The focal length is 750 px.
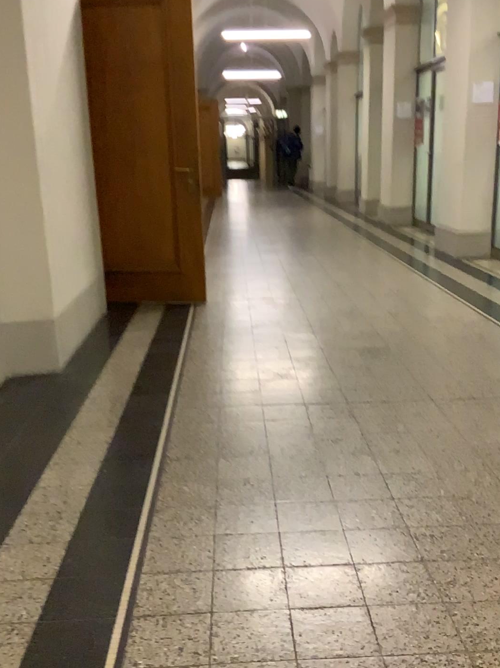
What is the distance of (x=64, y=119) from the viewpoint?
15.3 feet

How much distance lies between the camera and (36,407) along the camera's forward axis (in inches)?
135

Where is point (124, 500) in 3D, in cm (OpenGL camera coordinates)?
(-42, -56, -253)

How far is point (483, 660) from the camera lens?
1.68 meters

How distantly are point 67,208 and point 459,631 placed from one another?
144 inches

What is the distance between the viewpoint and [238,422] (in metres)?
3.20

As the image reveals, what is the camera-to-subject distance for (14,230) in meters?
3.87

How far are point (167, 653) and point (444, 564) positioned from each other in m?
0.81

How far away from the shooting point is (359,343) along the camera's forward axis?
429 centimetres

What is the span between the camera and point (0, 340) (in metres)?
3.83

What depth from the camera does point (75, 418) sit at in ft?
10.8

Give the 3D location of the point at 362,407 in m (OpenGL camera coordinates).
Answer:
(0.50, -0.33, -3.31)

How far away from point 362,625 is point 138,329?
128 inches

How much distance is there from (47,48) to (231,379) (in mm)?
2165

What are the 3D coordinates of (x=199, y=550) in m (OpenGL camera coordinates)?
(-0.15, -0.63, -2.20)

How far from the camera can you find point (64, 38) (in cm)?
462

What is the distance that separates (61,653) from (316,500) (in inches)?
39.9

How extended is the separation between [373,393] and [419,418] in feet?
1.18
